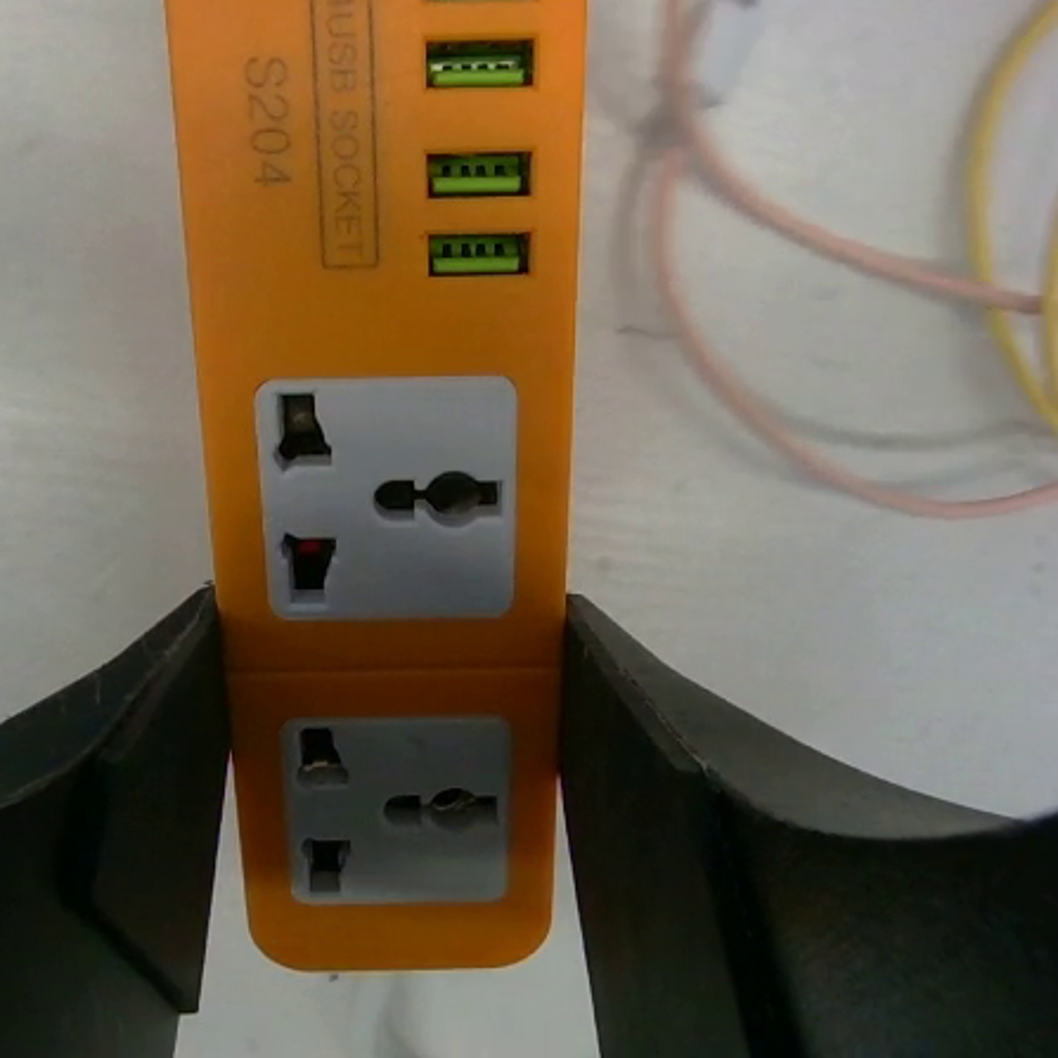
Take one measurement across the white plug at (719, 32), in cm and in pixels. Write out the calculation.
True span ≈ 1.0 cm
Endpoints: (696, 25), (754, 44)
Apparent span = sqrt((754 - 696)^2 + (44 - 25)^2) = 61 px
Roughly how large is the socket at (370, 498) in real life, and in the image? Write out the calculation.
True span ≈ 3.3 cm
Endpoints: (264, 500), (515, 496)
Apparent span = sqrt((515 - 264)^2 + (500 - 496)^2) = 251 px
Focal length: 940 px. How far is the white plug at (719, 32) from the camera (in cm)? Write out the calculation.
Depth = focal length * true span / apparent span = 940 * 1.0 / 61 = 15.4 cm
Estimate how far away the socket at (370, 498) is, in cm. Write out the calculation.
Depth = focal length * true span / apparent span = 940 * 3.3 / 251 = 12.4 cm
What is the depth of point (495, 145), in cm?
11.0
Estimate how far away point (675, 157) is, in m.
0.15
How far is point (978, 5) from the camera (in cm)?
15.0
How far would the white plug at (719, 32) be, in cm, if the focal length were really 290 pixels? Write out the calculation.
Depth = focal length * true span / apparent span = 290 * 1.0 / 61 = 4.8 cm
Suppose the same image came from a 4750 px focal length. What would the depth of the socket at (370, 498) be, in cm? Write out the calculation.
Depth = focal length * true span / apparent span = 4750 * 3.3 / 251 = 62.5 cm
